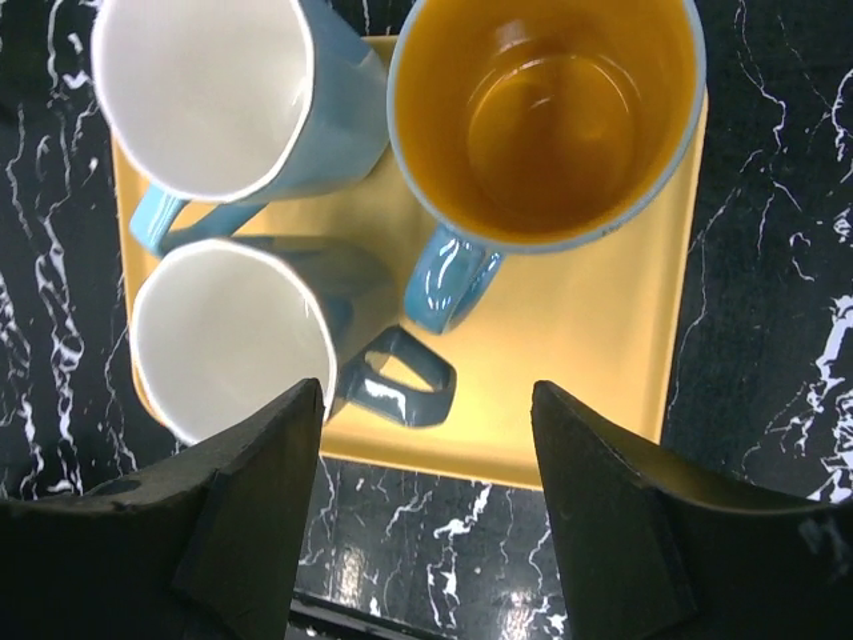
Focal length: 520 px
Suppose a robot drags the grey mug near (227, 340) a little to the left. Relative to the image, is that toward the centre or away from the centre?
away from the centre
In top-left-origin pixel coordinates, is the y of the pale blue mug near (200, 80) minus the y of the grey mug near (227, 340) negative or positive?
negative
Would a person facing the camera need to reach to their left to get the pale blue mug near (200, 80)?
no
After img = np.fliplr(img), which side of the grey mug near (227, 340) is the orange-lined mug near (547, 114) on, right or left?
left
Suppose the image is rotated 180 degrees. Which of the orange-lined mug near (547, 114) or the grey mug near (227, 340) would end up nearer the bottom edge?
the orange-lined mug
